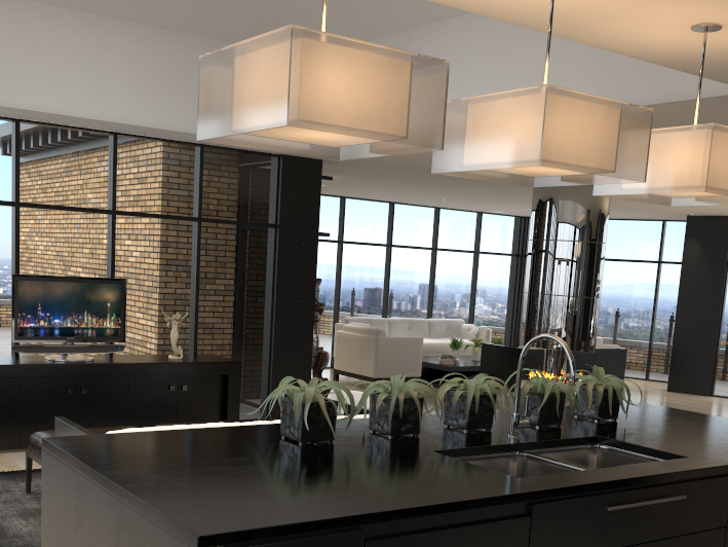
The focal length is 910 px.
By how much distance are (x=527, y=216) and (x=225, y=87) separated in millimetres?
14613

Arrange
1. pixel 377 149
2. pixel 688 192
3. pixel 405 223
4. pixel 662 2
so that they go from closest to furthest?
pixel 377 149 → pixel 662 2 → pixel 688 192 → pixel 405 223

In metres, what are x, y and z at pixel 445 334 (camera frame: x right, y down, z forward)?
(1.39, 1.05, 15.63)

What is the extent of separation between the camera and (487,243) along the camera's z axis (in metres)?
16.6

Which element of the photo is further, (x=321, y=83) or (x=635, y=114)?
(x=635, y=114)

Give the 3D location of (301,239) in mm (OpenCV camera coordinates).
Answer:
(-649, -347, 9511)

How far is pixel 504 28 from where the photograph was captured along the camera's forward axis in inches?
264

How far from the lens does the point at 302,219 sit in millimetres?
9510

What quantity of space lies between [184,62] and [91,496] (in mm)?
6124

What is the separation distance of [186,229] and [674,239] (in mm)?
9701

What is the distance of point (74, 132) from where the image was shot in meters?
8.21

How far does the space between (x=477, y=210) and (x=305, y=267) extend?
7064mm

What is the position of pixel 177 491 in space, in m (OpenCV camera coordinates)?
(-0.50, 0.58, 2.34)

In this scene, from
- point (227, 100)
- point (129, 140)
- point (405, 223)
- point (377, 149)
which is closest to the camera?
point (227, 100)

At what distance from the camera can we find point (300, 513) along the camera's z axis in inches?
87.1

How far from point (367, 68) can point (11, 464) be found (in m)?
5.47

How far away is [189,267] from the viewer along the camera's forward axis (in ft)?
29.2

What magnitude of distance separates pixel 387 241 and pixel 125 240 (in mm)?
7268

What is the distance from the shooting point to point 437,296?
52.5 feet

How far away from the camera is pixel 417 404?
3.28 m

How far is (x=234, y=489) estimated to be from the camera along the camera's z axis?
7.89ft

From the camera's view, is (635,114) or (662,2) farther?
(662,2)

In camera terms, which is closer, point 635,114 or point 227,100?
point 227,100
